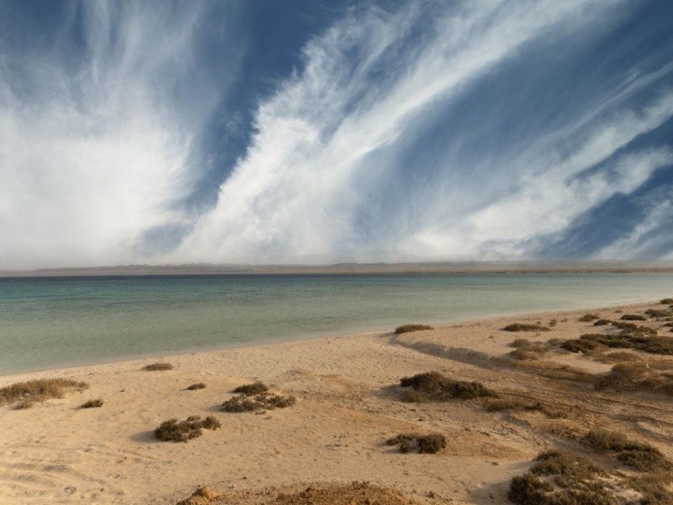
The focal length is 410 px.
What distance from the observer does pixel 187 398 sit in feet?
52.8

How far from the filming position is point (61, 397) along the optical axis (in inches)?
648

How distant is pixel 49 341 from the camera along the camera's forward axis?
31.2 metres

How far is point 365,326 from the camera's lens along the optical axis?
38073 millimetres

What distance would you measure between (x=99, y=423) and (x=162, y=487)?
591cm

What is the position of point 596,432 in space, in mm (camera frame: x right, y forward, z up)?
(6599, 10149, -4571)

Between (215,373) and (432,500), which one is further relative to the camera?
(215,373)

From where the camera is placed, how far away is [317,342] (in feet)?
93.4

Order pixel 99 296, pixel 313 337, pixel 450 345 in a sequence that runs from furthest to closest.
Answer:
pixel 99 296 > pixel 313 337 > pixel 450 345

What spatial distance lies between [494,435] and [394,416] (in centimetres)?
325

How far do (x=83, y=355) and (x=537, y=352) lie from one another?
2759 centimetres

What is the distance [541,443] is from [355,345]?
17.0 meters

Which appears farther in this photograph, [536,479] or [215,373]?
[215,373]

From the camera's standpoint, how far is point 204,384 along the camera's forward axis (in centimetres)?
1794

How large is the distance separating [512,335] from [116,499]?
25.0 metres

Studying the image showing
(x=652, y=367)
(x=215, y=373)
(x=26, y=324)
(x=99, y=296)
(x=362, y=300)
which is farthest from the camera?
(x=99, y=296)

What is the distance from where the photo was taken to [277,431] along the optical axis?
487 inches

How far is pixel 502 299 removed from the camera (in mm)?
64217

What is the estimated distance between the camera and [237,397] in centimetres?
1536

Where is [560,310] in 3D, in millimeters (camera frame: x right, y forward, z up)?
(25482, 45741, -6710)

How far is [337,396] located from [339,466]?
635 cm

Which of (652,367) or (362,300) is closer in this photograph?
(652,367)

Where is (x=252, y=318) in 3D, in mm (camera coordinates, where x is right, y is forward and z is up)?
(-8851, 43739, -7021)
